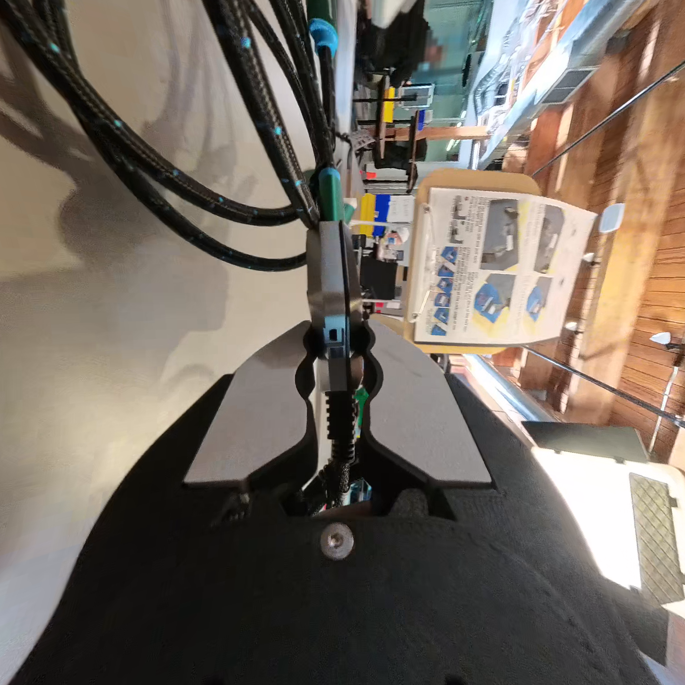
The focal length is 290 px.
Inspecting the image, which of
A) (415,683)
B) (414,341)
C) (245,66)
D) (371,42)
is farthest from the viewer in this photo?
(371,42)

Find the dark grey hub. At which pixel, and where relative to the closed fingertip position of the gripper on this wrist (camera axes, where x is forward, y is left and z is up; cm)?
(330,274), offset (-3.9, 0.4, 1.6)

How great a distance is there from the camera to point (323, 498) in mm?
126

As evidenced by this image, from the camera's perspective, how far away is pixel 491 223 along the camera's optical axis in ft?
1.736

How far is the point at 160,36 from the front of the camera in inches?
4.97

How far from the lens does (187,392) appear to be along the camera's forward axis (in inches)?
6.58

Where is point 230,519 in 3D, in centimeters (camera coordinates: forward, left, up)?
(6.0, 2.3, -3.7)

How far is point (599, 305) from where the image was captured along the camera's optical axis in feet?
9.648

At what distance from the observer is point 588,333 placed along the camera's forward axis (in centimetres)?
302.9

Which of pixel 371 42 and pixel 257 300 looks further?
pixel 371 42

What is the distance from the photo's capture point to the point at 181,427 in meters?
0.076

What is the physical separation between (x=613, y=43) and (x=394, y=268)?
383.7 centimetres

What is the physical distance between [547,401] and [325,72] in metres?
5.229

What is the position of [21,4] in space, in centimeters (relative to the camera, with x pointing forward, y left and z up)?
(6.0, 6.7, 7.1)

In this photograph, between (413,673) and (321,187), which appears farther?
(321,187)

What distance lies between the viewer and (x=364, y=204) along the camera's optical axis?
6.802 feet

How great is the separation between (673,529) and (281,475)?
0.673m

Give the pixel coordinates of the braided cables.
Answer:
[178,174]
